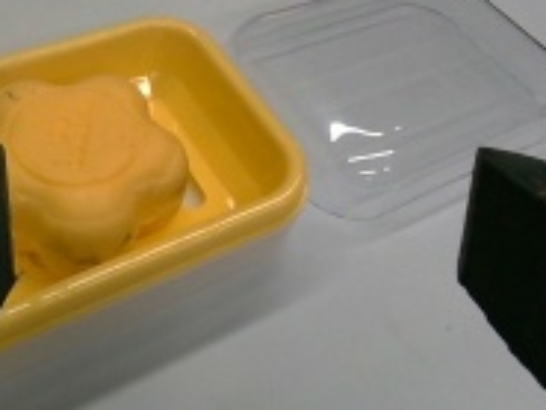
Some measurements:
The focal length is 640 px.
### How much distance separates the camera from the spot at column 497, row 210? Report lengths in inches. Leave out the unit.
3.6

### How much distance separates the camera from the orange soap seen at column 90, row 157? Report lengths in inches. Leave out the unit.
6.7

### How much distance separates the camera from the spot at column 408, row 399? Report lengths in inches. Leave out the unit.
8.1

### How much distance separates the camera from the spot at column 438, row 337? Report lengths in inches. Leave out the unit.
8.7

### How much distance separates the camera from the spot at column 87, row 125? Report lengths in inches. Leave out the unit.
6.9

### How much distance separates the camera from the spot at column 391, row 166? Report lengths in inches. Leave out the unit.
10.1

